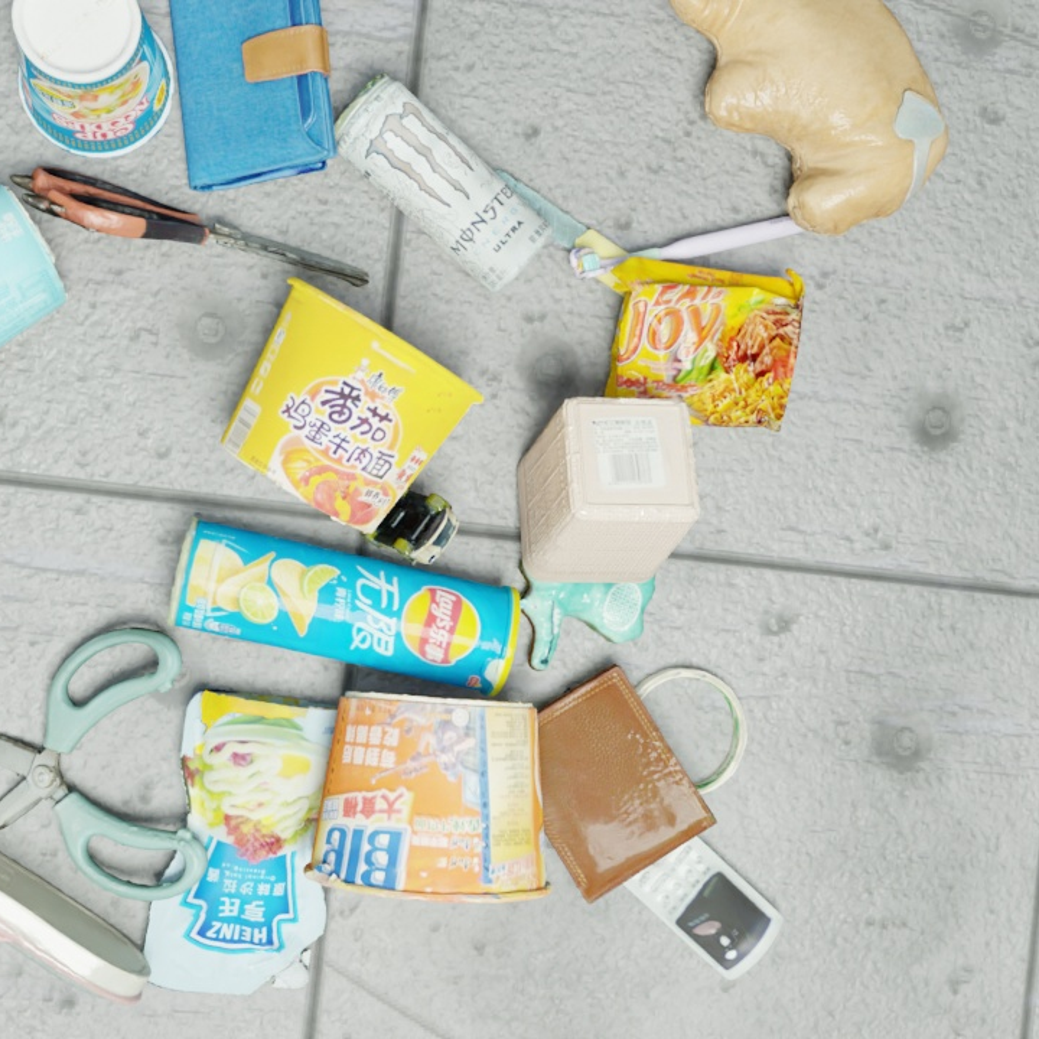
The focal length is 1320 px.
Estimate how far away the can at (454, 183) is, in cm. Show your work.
Edge pixels: (349, 102), (527, 264)
Real size parallel to the image plane ≈ 15.2 cm
Size in pixels = √((527 − 349)² + (264 − 102)²) = 241 px
Depth = focal length × real size ÷ size in pixels = 1320 × 15.2 ÷ 241 = 83.3 cm
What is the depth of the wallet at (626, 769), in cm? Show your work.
Edge pixels: (551, 702), (653, 863)
Real size parallel to the image plane ≈ 12.3 cm
Size in pixels = √((653 − 551)² + (863 − 702)²) = 191 px
Depth = focal length × real size ÷ size in pixels = 1320 × 12.3 ÷ 191 = 85.0 cm
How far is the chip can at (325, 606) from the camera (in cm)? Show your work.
Edge pixels: (176, 568), (516, 644)
Real size parallel to the image plane ≈ 21.7 cm
Size in pixels = √((516 − 176)² + (644 − 568)²) = 348 px
Depth = focal length × real size ÷ size in pixels = 1320 × 21.7 ÷ 348 = 82.3 cm
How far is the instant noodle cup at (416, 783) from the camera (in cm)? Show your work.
Edge pixels: (321, 797), (541, 796)
Real size parallel to the image plane ≈ 13.3 cm
Size in pixels = √((541 − 321)² + (797 − 796)²) = 220 px
Depth = focal length × real size ÷ size in pixels = 1320 × 13.3 ÷ 220 = 79.8 cm
